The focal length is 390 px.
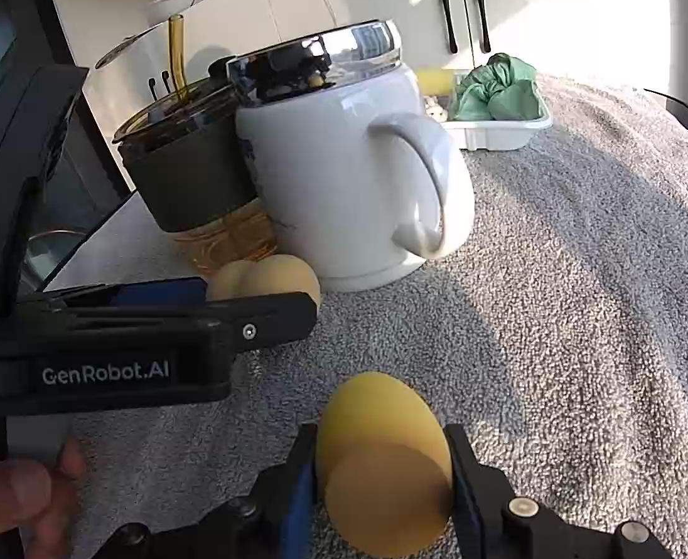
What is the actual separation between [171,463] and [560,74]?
2.170ft

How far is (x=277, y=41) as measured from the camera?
0.710 m

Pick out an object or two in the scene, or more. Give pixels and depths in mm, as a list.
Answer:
- yellow egg-shaped sponge [379, 455]: 84 mm

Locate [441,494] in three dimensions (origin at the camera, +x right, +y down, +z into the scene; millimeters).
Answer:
(24, 53, 82)

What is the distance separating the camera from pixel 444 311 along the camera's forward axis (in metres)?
0.164

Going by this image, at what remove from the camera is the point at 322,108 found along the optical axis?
0.134 metres

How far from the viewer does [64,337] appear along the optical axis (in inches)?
2.99

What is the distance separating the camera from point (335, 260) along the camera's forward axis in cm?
17.6

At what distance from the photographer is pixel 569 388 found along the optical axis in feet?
0.389

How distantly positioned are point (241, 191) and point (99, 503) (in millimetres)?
172

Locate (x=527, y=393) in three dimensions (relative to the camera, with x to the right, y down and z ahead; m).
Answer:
(0.066, 0.040, 0.123)

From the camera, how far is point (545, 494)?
0.308 feet

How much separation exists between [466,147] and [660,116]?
0.927ft

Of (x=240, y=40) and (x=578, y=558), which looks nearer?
(x=578, y=558)

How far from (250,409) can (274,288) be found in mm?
51

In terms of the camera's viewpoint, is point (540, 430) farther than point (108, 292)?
No

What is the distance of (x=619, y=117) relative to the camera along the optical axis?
30.8 cm

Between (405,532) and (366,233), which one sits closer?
(405,532)
